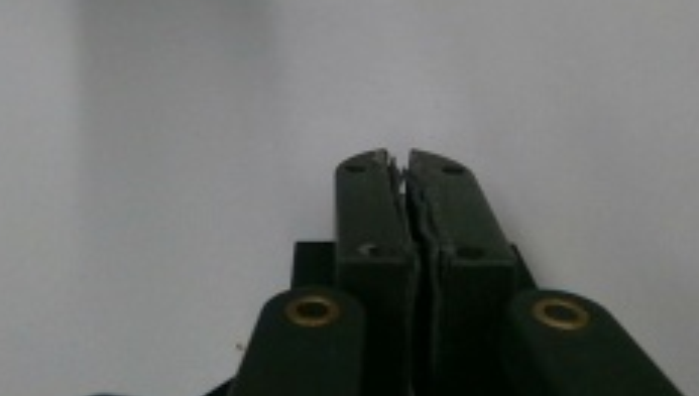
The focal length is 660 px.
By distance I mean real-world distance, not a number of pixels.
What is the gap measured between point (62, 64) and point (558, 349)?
0.383 feet

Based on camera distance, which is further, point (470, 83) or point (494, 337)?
point (470, 83)

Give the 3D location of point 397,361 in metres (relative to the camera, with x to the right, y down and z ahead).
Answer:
(0.006, 0.019, 0.078)

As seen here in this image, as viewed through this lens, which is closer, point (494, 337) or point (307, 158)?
point (494, 337)

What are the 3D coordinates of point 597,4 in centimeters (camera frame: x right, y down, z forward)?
(5.0, -3.9, 13.1)

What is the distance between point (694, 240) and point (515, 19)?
53 millimetres

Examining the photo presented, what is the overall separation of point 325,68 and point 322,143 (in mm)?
17

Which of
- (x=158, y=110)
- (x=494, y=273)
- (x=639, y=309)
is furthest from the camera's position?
(x=158, y=110)

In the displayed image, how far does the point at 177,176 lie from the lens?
123 mm

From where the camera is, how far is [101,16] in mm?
142

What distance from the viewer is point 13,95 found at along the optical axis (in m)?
0.135

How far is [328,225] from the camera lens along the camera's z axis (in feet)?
0.317

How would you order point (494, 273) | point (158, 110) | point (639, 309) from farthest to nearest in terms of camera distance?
point (158, 110), point (639, 309), point (494, 273)

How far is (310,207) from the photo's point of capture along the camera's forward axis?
0.110 meters

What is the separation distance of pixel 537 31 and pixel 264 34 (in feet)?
0.181

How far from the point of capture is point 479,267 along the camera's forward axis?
0.240 feet

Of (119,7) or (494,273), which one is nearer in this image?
(494,273)

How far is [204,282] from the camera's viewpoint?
0.114 m

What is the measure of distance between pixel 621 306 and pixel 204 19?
3.86 inches

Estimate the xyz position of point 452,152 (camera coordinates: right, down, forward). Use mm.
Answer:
(19, -8, 120)

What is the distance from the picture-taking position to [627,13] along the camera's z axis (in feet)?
0.424

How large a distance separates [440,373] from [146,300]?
0.192ft

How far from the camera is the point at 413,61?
0.129 metres
